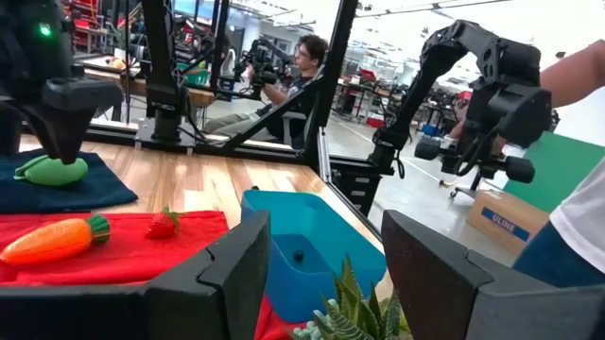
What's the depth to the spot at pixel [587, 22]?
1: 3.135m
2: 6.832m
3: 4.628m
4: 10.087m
1
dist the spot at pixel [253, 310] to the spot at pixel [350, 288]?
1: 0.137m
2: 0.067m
1
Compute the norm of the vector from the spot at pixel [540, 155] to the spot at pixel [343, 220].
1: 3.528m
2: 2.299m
1
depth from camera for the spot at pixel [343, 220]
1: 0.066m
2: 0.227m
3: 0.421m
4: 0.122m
3
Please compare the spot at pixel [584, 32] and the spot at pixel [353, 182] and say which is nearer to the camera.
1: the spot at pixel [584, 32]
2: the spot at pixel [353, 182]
2
